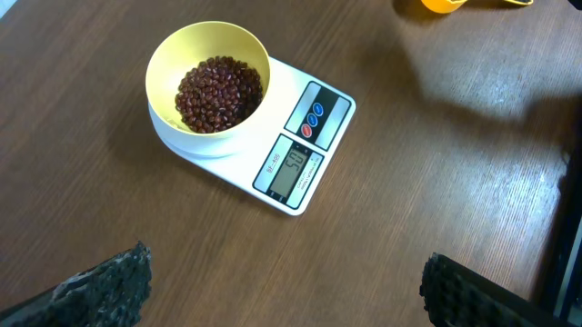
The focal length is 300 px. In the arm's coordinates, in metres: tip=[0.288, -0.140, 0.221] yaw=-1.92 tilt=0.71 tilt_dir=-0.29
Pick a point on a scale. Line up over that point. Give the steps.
Scale: at (275, 169)
Where the gripper would land: (300, 250)
Error right in the image ≈ -0.027 m
Error up in the image ≈ 0.085 m
Image right, in the arm's axes = (cos(yaw), sin(yaw)) = (cos(-1.92), sin(-1.92)) = (-0.342, -0.940)
Image up, in the arm's axes = (-sin(yaw), cos(yaw)) = (0.940, -0.342)
Move = error right * image right + error up * image up = -0.027 * (-0.342, -0.940) + 0.085 * (0.940, -0.342) = (0.089, -0.004) m
Target = tip + move = (0.288, -0.140) + (0.089, -0.004) = (0.377, -0.144) m
Length of the move = sqrt(0.089^2 + (-0.004)^2) = 0.089 m
Lined up to begin with (within 0.02 m)? 0.089 >= 0.02, so no
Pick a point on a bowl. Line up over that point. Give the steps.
Bowl: at (209, 39)
Where the gripper would land: (300, 250)
Error right in the image ≈ -0.095 m
Error up in the image ≈ 0.211 m
Image right, in the arm's axes = (cos(yaw), sin(yaw)) = (cos(-1.92), sin(-1.92)) = (-0.342, -0.940)
Image up, in the arm's axes = (-sin(yaw), cos(yaw)) = (0.940, -0.342)
Move = error right * image right + error up * image up = -0.095 * (-0.342, -0.940) + 0.211 * (0.940, -0.342) = (0.231, 0.017) m
Target = tip + move = (0.288, -0.140) + (0.231, 0.017) = (0.519, -0.123) m
Length of the move = sqrt(0.231^2 + 0.017^2) = 0.232 m
Lined up to begin with (within 0.02 m)? 0.232 >= 0.02, so no
